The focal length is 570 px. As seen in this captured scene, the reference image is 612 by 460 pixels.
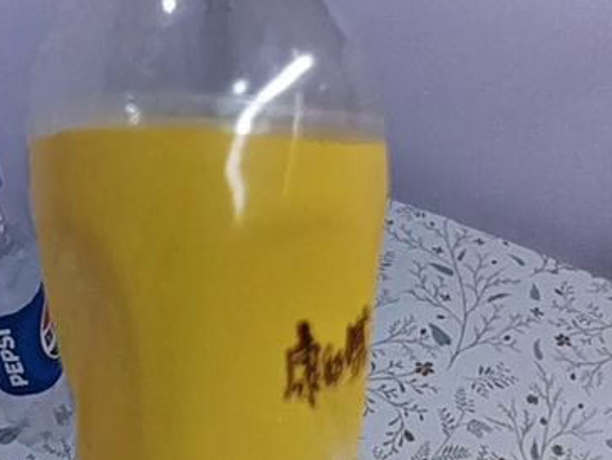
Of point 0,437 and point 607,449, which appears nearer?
point 0,437

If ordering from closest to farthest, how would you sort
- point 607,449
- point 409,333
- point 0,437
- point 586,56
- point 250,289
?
point 250,289, point 0,437, point 607,449, point 409,333, point 586,56

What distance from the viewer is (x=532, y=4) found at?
0.606 meters

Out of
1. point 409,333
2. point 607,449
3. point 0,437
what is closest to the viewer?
point 0,437

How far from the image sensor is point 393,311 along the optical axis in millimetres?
566

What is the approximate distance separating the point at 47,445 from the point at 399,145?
1.921ft

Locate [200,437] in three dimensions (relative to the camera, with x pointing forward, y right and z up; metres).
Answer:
(0.046, -0.009, -0.018)

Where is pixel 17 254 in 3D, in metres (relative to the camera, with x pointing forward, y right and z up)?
(0.311, -0.172, -0.015)

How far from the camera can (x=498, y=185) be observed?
2.397ft

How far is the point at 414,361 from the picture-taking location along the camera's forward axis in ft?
1.664

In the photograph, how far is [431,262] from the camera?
0.640 m

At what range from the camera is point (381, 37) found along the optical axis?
72.4cm

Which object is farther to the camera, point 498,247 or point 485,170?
point 485,170

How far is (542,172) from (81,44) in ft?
2.369

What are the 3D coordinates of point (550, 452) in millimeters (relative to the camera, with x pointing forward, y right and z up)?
(426, 209, -181)

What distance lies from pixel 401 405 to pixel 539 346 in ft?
0.556

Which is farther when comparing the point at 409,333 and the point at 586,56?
the point at 586,56

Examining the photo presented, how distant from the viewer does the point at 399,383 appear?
0.484m

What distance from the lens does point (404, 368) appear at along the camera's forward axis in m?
0.501

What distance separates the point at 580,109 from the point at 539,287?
21.9cm

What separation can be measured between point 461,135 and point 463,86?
0.214 ft

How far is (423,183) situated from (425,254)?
16.7 cm

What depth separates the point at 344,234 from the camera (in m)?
0.052
